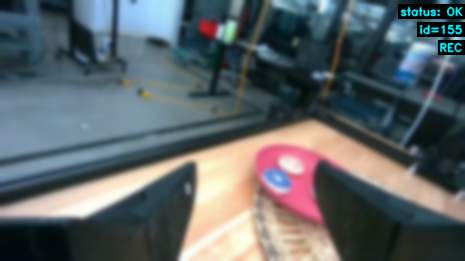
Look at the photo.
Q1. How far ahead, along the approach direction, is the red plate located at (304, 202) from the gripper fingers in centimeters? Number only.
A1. 21.5

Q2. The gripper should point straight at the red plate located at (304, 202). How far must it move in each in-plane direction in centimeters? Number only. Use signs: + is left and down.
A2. [-10.0, +17.5]

